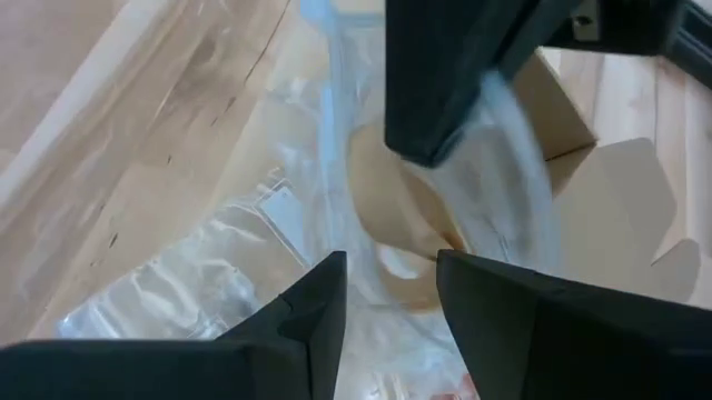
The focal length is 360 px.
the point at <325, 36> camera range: 24.5 cm
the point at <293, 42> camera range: 23.5 cm
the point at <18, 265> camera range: 16.1 cm
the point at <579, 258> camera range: 23.0 cm
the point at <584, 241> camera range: 23.3 cm
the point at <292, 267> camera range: 20.4 cm
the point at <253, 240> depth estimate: 19.9 cm
